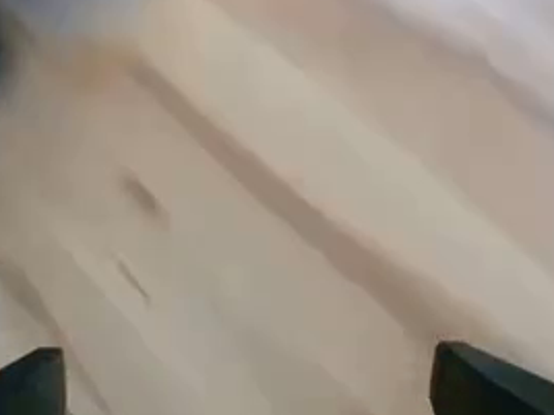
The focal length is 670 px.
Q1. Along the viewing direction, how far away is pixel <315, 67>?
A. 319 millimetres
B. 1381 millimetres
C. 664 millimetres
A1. A

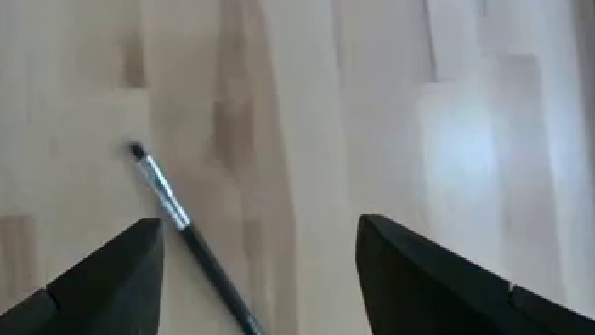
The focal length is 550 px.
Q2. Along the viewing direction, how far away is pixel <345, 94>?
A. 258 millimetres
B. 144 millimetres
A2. A

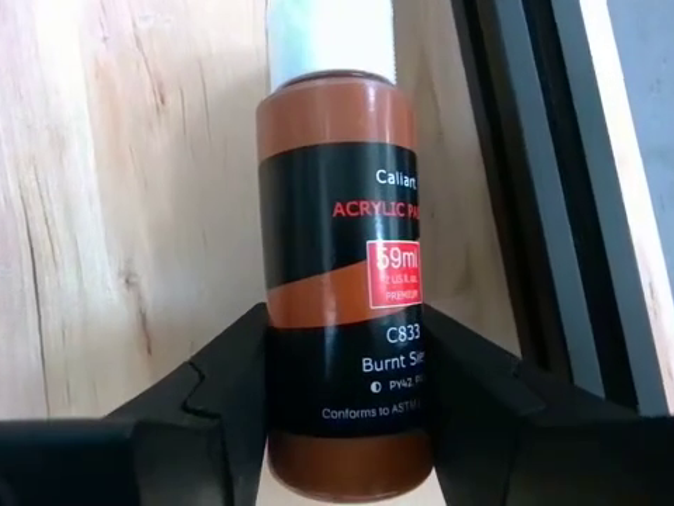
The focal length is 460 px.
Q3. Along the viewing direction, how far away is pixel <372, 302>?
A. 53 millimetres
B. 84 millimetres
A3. B

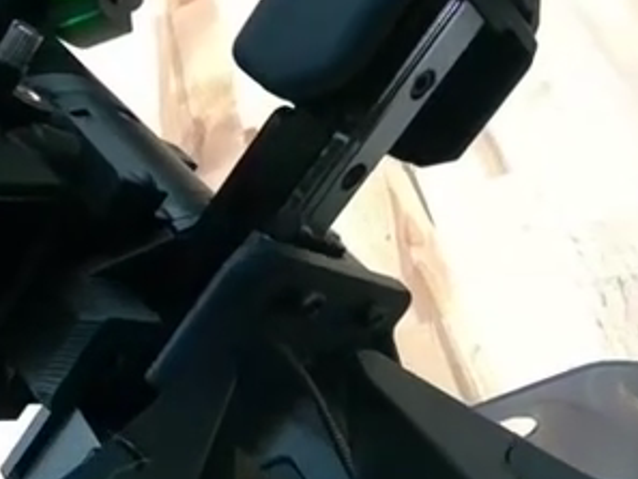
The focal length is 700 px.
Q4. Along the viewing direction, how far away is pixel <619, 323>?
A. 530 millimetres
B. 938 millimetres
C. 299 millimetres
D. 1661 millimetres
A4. C

